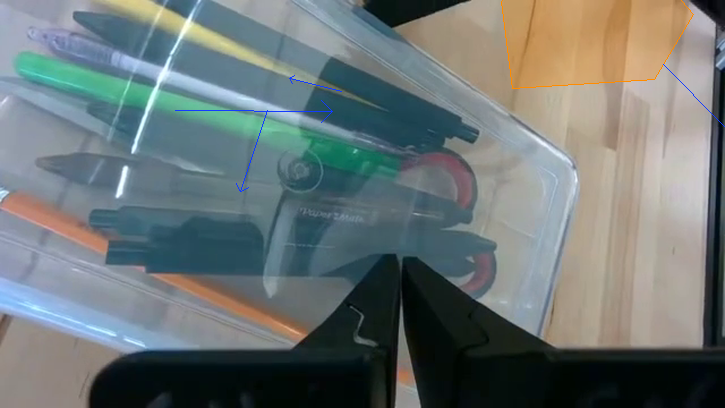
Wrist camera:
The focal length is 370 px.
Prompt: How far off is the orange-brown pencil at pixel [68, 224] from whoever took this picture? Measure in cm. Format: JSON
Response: {"estimate_cm": 11.1}

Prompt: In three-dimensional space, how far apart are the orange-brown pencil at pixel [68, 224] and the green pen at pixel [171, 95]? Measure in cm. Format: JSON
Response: {"estimate_cm": 5.1}

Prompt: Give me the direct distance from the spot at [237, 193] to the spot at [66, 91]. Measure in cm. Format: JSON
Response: {"estimate_cm": 5.9}

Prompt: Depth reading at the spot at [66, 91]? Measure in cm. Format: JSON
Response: {"estimate_cm": 11.3}

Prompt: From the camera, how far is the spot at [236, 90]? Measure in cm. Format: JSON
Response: {"estimate_cm": 12.9}

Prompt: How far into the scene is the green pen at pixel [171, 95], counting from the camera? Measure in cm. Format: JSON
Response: {"estimate_cm": 12.2}

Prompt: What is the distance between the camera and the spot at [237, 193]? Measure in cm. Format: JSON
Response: {"estimate_cm": 12.6}

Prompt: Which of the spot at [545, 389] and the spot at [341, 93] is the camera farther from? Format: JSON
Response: {"estimate": "spot at [341, 93]"}

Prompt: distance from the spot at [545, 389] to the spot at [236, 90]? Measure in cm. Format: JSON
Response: {"estimate_cm": 12.7}

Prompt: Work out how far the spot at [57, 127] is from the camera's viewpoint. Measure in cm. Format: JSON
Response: {"estimate_cm": 11.2}

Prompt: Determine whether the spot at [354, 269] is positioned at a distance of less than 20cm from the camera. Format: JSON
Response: {"estimate": true}

